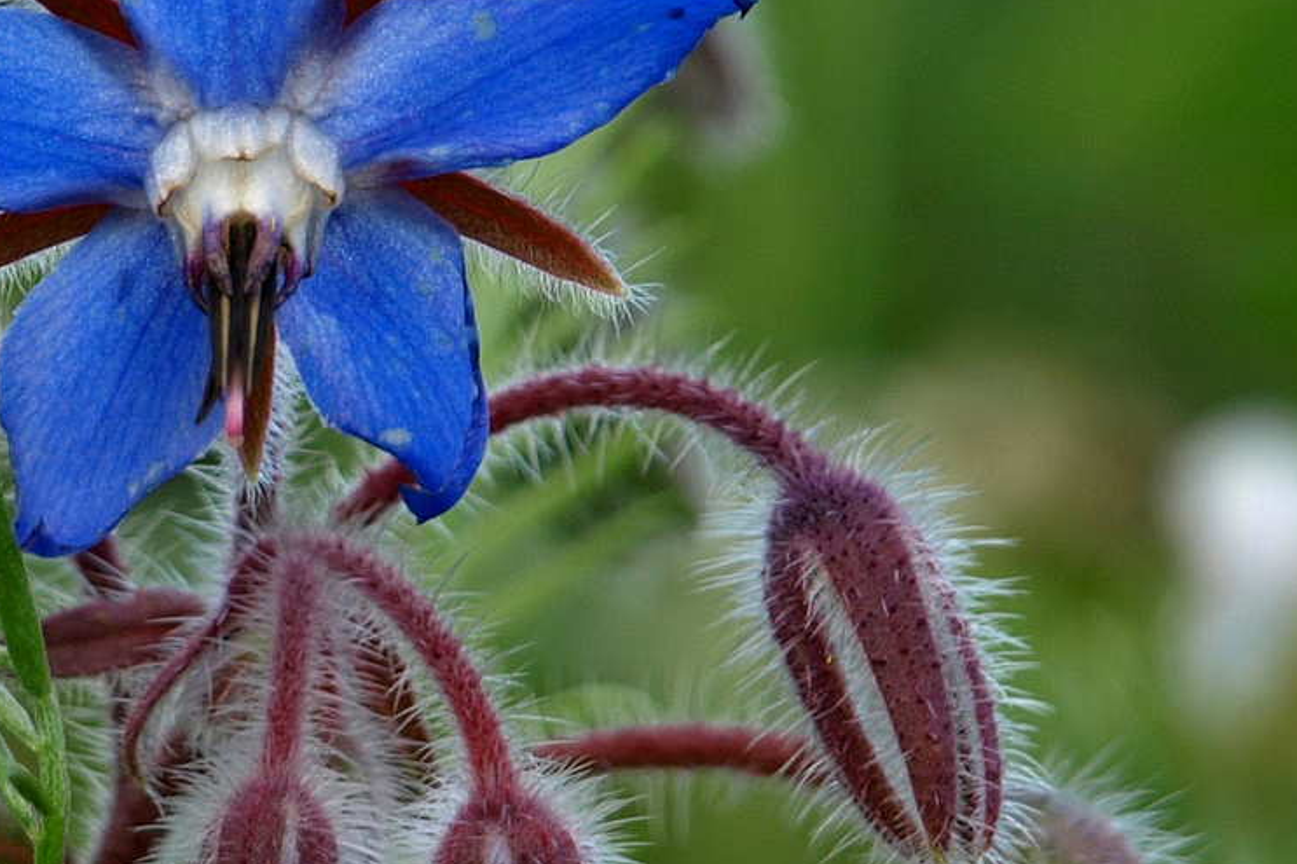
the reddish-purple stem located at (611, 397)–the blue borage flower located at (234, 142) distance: 14mm
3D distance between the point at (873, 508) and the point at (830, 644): 4mm
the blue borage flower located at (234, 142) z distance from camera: 96mm
